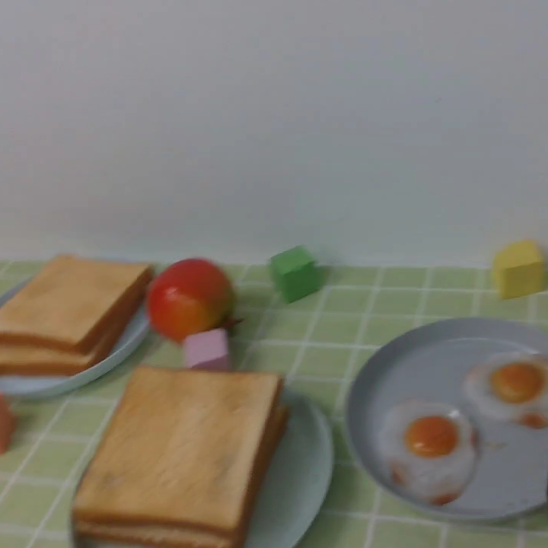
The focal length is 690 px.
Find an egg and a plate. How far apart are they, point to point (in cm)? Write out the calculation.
Egg: pixel (426, 436), depth ≈ 49.6 cm
Plate: pixel (294, 489), depth ≈ 49.1 cm
Gap in the image plane ≈ 10.2 cm
Depth gap = 49.6 − 49.1 = 0.5 cm
Straight-line distance = √(gap in the image plane² + depth gap²) = √(10.2² + 0.5²) = 10.2 cm
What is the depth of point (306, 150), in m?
0.626
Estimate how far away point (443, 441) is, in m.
0.490
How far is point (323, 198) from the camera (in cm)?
65.5
